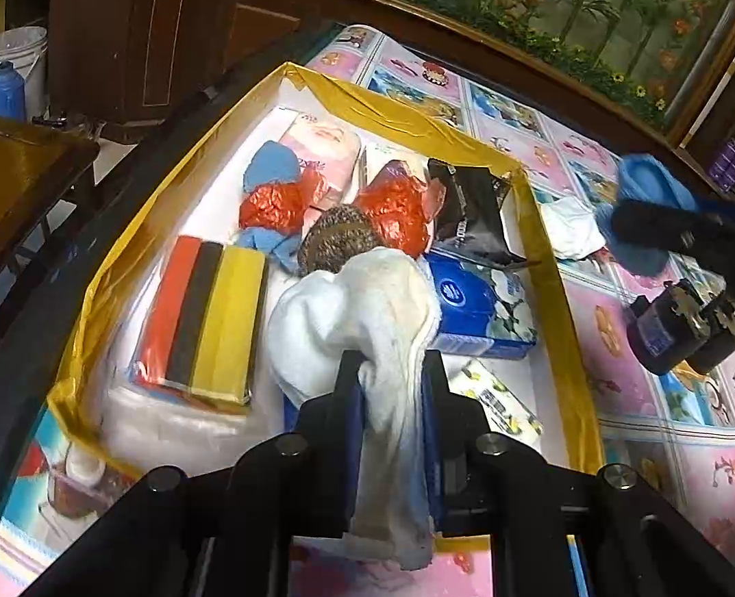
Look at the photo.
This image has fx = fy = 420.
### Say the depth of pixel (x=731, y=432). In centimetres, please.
27.6 centimetres

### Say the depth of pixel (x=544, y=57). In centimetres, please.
114.8 centimetres

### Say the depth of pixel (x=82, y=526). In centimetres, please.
11.7 centimetres

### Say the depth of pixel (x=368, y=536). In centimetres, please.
10.3 centimetres

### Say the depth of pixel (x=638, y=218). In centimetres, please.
14.3 centimetres

